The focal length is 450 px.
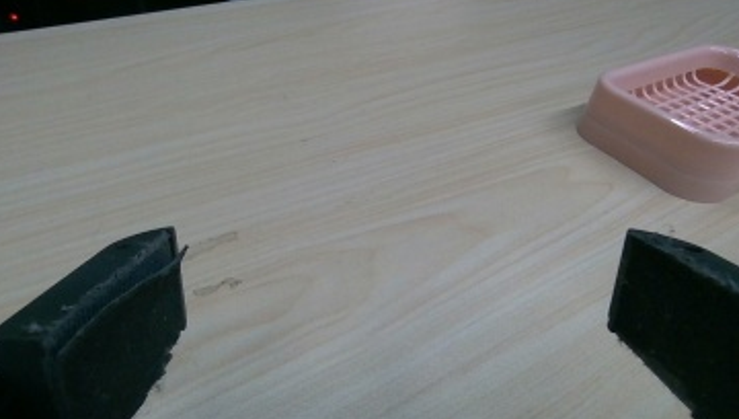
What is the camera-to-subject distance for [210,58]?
337 millimetres

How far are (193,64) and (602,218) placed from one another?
29.0 centimetres

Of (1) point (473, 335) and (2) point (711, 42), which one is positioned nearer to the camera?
(1) point (473, 335)

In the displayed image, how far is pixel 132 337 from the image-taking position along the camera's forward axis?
0.071m

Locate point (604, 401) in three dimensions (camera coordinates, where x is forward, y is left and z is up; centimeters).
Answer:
(15.3, -8.1, -6.6)

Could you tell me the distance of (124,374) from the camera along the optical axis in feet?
0.224

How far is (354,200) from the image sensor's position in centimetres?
22.5

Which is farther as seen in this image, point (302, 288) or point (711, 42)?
point (711, 42)

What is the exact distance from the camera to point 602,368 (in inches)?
6.37

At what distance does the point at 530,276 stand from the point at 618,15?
13.94 inches

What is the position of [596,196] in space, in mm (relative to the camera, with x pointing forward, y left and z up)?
(231, -116, 7)

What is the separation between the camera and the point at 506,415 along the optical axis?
14.8 centimetres

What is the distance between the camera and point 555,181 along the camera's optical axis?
9.44 inches

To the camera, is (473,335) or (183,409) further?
(473,335)

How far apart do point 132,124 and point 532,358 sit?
0.255 metres

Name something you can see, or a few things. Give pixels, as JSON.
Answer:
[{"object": "pink basket", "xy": [694, 120]}]

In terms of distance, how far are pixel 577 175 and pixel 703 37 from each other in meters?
0.261

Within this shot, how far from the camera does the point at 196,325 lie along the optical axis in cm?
16.9
